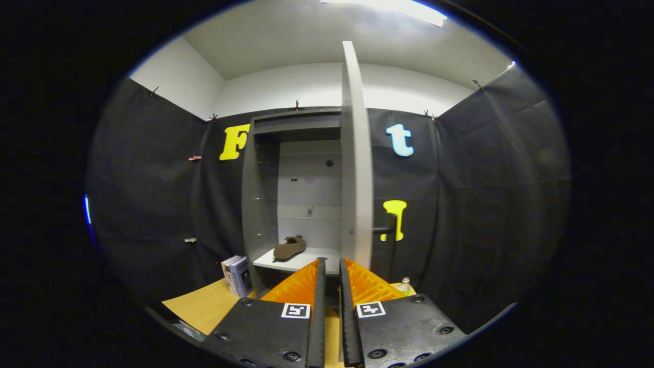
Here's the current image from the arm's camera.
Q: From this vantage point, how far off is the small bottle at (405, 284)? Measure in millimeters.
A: 479 mm.
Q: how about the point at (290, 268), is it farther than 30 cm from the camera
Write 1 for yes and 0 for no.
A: 1
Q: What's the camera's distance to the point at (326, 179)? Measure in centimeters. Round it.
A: 79 cm.
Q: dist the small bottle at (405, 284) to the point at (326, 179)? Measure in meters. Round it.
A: 0.63 m.
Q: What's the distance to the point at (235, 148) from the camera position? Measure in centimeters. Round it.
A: 98 cm.
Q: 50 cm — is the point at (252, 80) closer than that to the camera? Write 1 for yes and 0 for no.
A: 0
